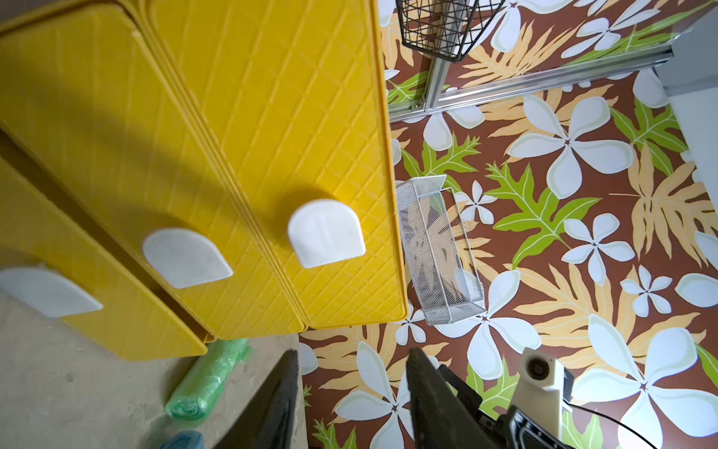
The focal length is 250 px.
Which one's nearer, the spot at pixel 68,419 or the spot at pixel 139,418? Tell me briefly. The spot at pixel 68,419.
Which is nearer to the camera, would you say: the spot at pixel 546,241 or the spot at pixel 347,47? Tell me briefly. I'd say the spot at pixel 347,47.
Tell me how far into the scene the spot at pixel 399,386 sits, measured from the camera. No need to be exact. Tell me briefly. Close to 577mm.
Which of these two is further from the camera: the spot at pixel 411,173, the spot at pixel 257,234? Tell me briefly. It's the spot at pixel 411,173.
